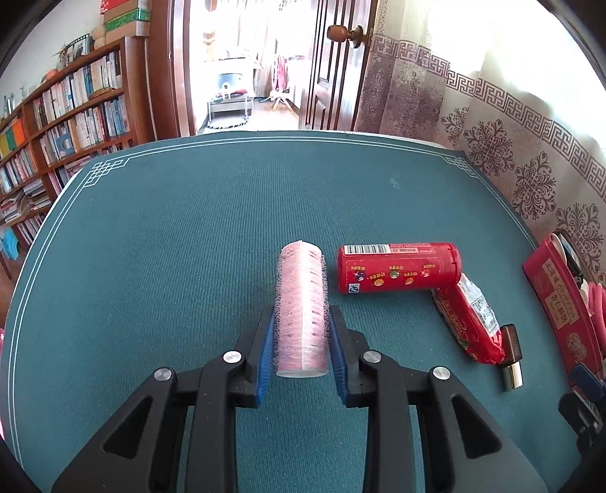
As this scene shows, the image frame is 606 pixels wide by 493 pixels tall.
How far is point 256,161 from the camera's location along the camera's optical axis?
27.0 cm

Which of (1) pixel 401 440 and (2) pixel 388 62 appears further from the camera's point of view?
(2) pixel 388 62

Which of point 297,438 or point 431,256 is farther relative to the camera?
point 431,256

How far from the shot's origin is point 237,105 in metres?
2.574

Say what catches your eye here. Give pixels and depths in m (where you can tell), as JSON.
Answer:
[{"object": "pink hair roller", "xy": [301, 288], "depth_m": 0.112}, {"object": "red can", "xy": [398, 271], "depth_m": 0.142}, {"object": "brown-and-gold lipstick", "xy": [511, 357]}, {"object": "red snack packet", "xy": [470, 322], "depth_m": 0.134}, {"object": "open doorway", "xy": [242, 76], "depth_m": 2.172}, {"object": "green table mat", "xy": [171, 247], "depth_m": 0.177}]

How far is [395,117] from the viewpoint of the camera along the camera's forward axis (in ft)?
1.321

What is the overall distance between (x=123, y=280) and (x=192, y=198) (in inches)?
4.28

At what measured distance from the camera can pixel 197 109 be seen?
6.616 feet

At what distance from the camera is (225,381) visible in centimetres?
6.5

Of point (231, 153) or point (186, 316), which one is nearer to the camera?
point (186, 316)

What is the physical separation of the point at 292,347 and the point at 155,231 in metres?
0.169

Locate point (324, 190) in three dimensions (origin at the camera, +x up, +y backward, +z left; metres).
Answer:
(0.067, -0.242, -0.026)

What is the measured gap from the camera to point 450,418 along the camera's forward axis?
0.044 metres

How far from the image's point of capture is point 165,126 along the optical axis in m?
0.984

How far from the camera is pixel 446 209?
0.253 meters

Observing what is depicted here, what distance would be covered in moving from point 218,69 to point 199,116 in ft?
5.138

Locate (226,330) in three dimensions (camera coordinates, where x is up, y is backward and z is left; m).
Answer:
(-0.049, -0.140, 0.047)

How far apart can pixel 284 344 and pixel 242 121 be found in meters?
3.204
